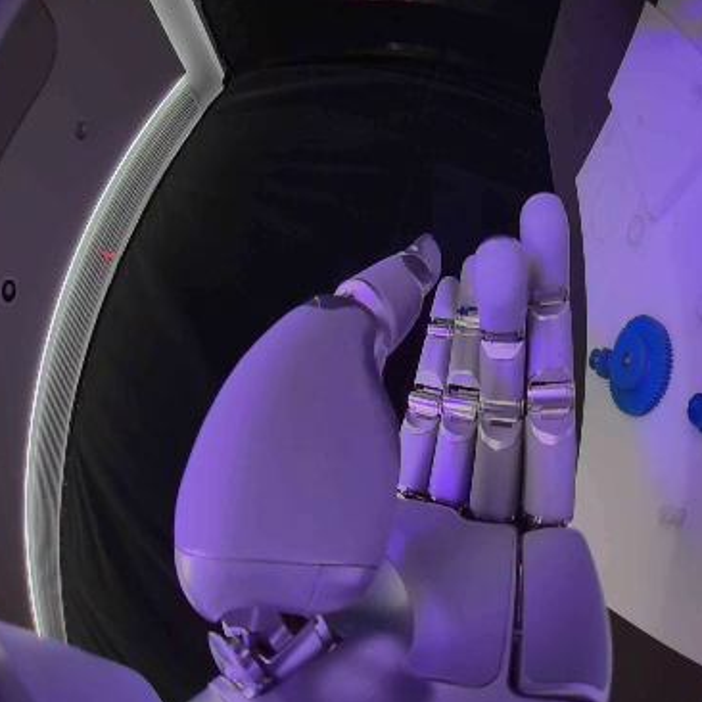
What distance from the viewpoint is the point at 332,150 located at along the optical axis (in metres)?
0.839

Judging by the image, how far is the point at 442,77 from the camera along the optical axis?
81.2 cm

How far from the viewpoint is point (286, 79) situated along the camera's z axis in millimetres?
1030

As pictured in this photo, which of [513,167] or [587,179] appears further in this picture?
[513,167]

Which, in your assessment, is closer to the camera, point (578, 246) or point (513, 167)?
point (578, 246)

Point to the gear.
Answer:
(641, 363)

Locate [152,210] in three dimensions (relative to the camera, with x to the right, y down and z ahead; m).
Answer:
(-1.074, -0.589, 1.114)

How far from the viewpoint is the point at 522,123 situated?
2.285 feet

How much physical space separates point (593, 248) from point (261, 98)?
4.688 feet

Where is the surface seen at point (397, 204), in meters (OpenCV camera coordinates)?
(0.135, -0.352, 0.732)

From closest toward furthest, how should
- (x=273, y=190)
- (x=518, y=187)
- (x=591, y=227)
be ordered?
1. (x=591, y=227)
2. (x=518, y=187)
3. (x=273, y=190)

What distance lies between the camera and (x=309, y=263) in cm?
76.5

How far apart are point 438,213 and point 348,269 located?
0.293m

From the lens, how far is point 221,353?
0.787 m

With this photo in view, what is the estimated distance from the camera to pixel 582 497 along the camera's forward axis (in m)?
0.175

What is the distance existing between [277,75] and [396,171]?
927mm

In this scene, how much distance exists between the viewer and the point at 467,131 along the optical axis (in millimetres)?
734

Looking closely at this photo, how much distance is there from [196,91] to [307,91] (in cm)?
79.3
